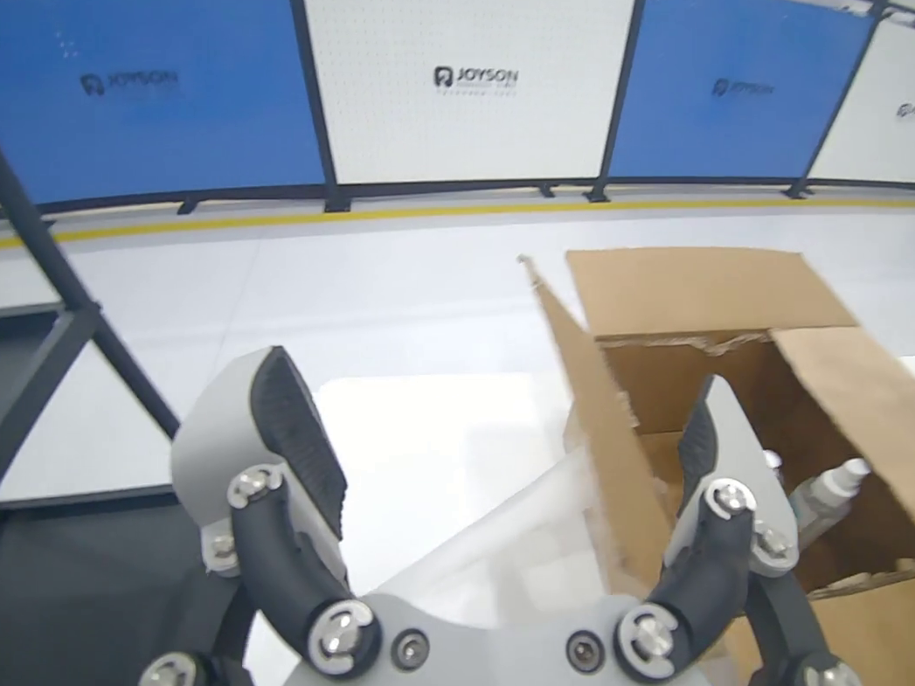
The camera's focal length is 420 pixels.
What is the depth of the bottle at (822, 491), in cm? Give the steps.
True size ≈ 4.1 cm
Edge pixels: (811, 478), (843, 517)
Size in pixels = √((843 − 811)² + (517 − 478)²) = 50 px
Distance from the camera = focal length × true size ÷ size in pixels = 420 × 4.1 ÷ 50 = 34.4 cm
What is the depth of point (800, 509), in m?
0.352
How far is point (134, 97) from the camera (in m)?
1.645
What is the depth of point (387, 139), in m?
1.995
